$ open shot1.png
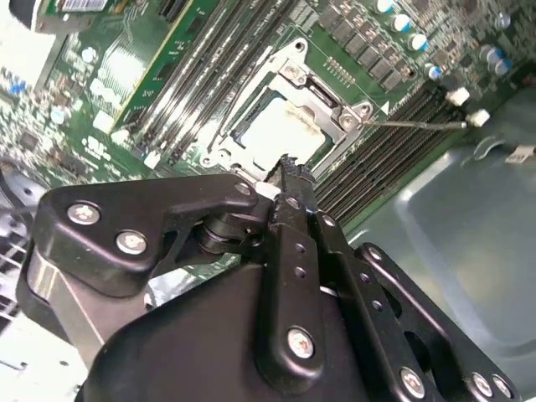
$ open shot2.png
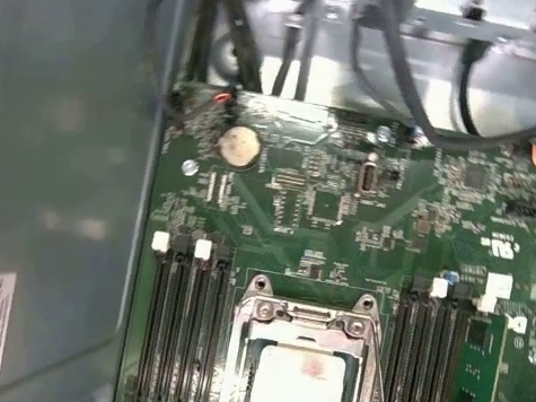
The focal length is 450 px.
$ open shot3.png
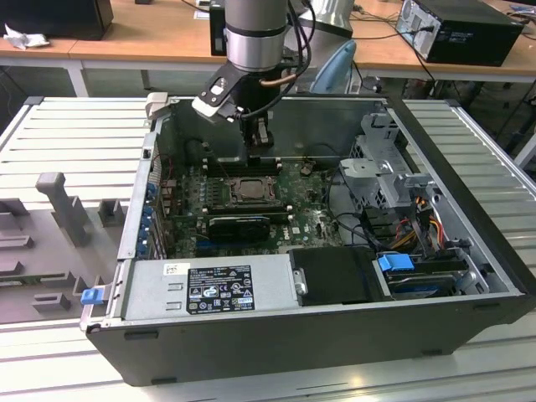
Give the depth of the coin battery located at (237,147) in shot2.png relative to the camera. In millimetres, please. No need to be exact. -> 223 millimetres.
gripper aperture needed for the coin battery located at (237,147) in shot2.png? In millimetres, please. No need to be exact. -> 21 millimetres.
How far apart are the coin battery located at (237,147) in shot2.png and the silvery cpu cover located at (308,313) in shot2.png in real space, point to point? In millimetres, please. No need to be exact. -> 90 millimetres.
